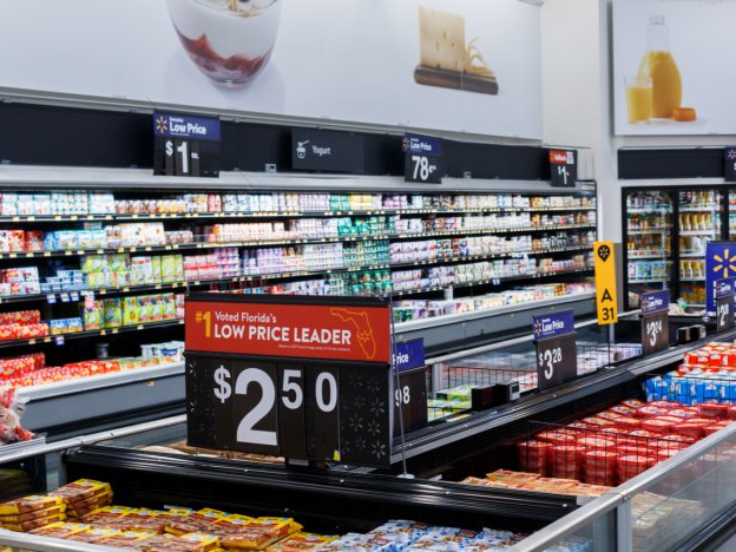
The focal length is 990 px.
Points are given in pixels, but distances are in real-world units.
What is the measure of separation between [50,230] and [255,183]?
1.96 meters

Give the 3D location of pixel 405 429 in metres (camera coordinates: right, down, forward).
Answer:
(0.14, 0.57, 3.71)

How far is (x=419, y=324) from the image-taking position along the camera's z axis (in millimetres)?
10967

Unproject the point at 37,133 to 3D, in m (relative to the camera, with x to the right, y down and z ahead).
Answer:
(-2.49, -1.07, 7.51)

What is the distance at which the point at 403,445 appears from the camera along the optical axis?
3.34 metres

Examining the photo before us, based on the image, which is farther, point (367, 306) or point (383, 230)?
point (383, 230)

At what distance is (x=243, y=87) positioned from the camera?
9.56 metres

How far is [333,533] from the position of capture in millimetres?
2965

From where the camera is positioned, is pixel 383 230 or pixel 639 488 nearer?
pixel 639 488

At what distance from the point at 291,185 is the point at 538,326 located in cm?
543

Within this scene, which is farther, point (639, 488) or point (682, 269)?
point (682, 269)

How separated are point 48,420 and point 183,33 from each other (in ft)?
12.1

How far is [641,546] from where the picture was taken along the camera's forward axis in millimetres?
2794

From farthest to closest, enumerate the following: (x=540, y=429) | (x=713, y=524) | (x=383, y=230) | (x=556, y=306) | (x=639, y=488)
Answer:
(x=556, y=306) → (x=383, y=230) → (x=540, y=429) → (x=713, y=524) → (x=639, y=488)

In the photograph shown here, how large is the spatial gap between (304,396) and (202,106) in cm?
662

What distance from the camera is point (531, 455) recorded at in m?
4.12

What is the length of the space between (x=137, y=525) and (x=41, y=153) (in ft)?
17.0

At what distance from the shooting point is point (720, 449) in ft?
11.0

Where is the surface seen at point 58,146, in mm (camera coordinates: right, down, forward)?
(-2378, -992, 7649)

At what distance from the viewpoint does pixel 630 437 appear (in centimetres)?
411

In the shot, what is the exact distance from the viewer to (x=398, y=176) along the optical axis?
11382 millimetres

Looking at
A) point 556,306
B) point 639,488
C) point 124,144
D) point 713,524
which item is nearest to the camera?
point 639,488

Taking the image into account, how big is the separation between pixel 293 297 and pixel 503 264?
10433 mm
